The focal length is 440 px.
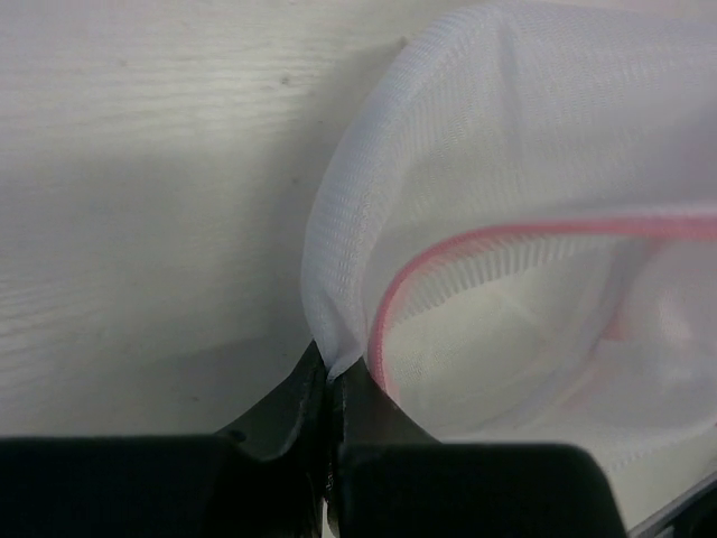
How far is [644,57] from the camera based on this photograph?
188 millimetres

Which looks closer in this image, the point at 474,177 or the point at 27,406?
the point at 27,406

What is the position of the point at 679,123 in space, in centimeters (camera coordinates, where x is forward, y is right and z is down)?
(20.9, 15.2, -7.2)

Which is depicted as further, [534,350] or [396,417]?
[534,350]

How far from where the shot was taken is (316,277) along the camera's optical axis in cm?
13.7

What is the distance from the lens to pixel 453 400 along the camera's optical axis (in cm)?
19.0

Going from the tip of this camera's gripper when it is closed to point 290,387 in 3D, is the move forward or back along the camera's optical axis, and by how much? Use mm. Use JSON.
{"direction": "back", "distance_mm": 49}

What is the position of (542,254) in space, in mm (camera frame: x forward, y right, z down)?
(190, 77, -8)

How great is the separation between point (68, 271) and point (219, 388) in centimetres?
5.7

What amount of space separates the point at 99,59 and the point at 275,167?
0.053m

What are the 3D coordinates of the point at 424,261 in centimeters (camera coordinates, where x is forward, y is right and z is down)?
(16.1, 2.1, -0.4)

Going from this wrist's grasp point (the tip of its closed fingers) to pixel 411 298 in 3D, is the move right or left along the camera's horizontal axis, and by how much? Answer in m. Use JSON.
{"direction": "right", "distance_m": 0.025}

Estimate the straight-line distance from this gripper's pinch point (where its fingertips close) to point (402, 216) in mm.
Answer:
50

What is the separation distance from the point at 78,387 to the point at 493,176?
157mm

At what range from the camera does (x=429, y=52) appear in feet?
0.479

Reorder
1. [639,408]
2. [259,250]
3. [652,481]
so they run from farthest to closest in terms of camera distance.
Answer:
[652,481] → [639,408] → [259,250]

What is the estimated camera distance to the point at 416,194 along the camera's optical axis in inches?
6.17

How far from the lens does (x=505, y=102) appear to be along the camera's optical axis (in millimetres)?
163

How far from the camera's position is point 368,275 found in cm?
15.2

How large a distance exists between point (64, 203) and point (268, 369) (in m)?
0.079

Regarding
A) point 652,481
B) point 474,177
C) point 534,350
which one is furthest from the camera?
point 652,481

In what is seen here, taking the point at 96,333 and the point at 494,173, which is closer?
the point at 96,333

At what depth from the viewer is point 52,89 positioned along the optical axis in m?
0.108

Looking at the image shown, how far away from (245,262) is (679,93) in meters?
0.212

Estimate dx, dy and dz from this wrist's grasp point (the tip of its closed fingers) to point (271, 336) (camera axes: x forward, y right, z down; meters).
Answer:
(0.001, -0.024, -0.003)

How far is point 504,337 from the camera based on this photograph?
19.6 centimetres

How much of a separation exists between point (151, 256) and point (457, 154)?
0.109 m
